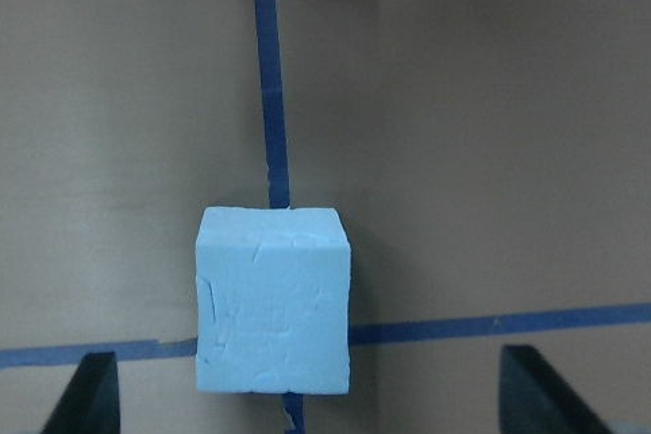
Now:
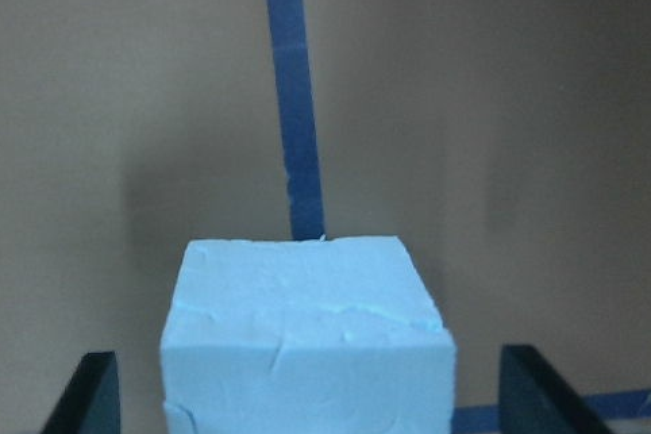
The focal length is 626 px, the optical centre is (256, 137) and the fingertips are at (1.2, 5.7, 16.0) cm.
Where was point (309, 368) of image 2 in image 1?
[273, 259]
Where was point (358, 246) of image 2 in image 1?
[309, 211]
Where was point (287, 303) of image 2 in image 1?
[264, 232]
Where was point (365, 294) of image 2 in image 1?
[307, 228]
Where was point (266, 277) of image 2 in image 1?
[253, 222]
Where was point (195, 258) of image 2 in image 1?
[211, 214]
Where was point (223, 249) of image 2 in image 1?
[228, 210]
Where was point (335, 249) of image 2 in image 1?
[295, 212]
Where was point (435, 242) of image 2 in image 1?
[360, 216]
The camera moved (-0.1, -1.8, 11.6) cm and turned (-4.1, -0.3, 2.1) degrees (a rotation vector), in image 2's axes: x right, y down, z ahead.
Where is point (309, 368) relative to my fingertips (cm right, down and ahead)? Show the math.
Same point in image 1: (273, 259)
Lens distortion: small
With the camera's turn undone = (273, 259) rotated by (4.1, 0.3, -2.1) degrees = (280, 212)
Shift in y = 212 − 368 = -156 px
Pixels from centre = 212 − 137 = 75 px
Depth = (focal length × move down − pixels from centre × move ahead) / shift = (626 × (-1.8) − 75 × 11.6) / (-156) = (-1126.8 − 870) / (-156) = -1996.8 / (-156) = 12.8 cm
Right of the camera = (x − centre x) × depth / focal length = (309 − 256) × 12.8 / 626 = 1.1 cm
Down from the camera = (y − centre y) × depth / focal length = (368 − 137) × 12.8 / 626 = 4.7 cm
From the fingertips = (right, down, depth) − fingertips = (1.1, 4.7, 12.8) − (1.2, 5.7, 16.0) = (-0.1, -1.0, -3.2) cm
Is that point where the fingertips would close? maybe
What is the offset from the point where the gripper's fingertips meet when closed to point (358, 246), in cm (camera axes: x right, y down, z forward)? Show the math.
Same point in image 1: (309, 211)
Lens distortion: small
With the camera's turn undone = (309, 211) rotated by (4.1, 0.3, -2.1) degrees = (314, 164)
Shift in y = 164 − 246 = -82 px
Pixels from centre = 164 − 137 = 27 px
Depth = (focal length × move down − pixels from centre × move ahead) / shift = (626 × (-1.8) − 27 × 11.6) / (-82) = (-1126.8 − 313.2) / (-82) = -1440 / (-82) = 17.6 cm
Right of the camera = (x − centre x) × depth / focal length = (358 − 256) × 17.6 / 626 = 2.9 cm
Down from the camera = (y − centre y) × depth / focal length = (246 − 137) × 17.6 / 626 = 3.1 cm
From the fingertips = (right, down, depth) − fingertips = (2.9, 3.1, 17.6) − (1.2, 5.7, 16.0) = (1.7, -2.6, 1.6) cm
Is that point where the fingertips would close? no
